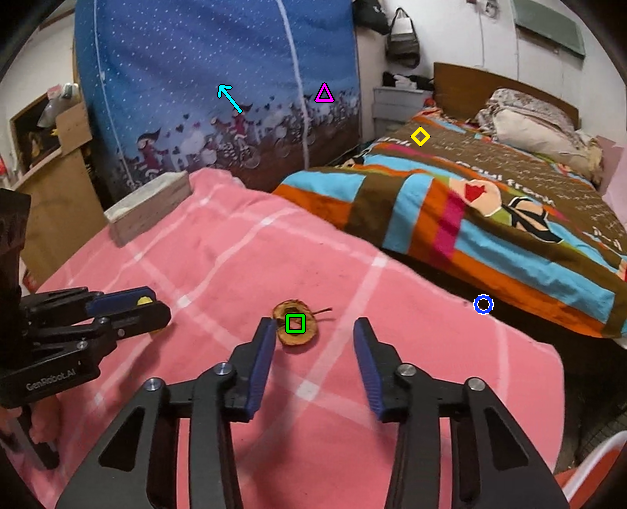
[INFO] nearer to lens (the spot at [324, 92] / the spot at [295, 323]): The spot at [295, 323].
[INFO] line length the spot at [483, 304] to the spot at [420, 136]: 87 cm.
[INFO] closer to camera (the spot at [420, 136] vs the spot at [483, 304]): The spot at [483, 304].
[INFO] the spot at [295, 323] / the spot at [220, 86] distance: 83 cm.
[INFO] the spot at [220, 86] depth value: 60 cm.
